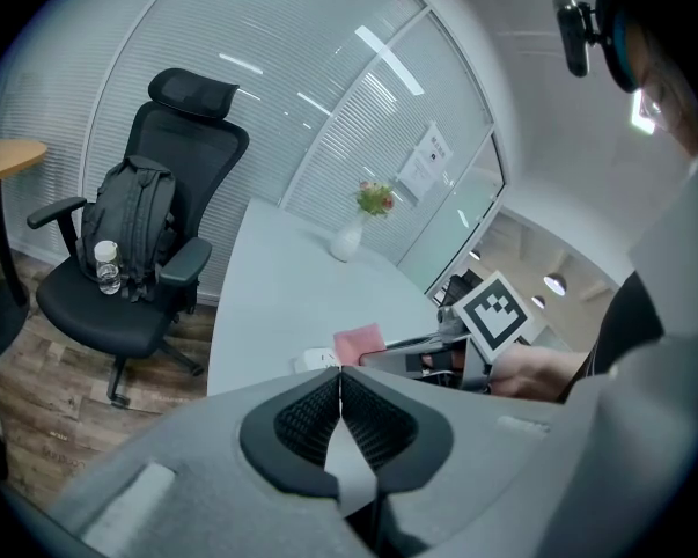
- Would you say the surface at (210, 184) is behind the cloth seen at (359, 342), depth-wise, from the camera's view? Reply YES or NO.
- YES
